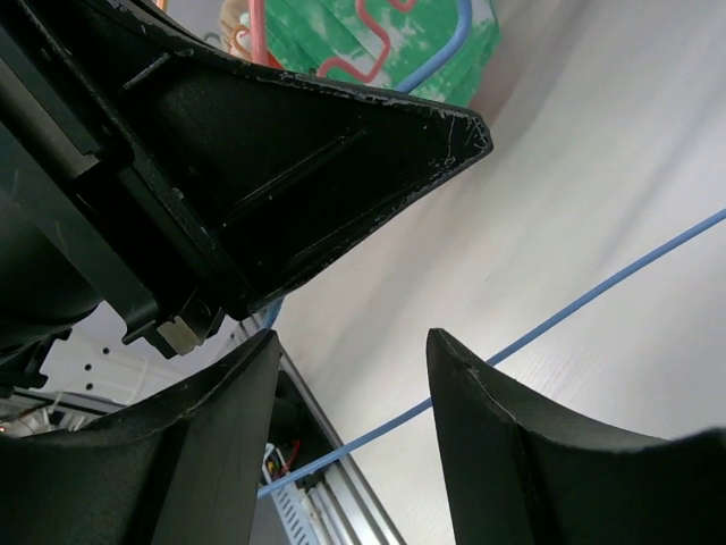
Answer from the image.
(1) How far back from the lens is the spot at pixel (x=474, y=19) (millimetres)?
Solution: About 485 millimetres from the camera.
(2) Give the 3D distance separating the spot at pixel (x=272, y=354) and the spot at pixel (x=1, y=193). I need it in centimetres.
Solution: My estimate is 7.9 centimetres.
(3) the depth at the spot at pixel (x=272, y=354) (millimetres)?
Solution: I'd estimate 137 millimetres.
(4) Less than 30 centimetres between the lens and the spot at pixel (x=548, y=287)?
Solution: nope
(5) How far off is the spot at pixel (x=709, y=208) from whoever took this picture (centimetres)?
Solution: 38.9 centimetres, roughly.
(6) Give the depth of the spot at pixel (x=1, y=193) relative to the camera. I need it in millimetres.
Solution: 103 millimetres from the camera.
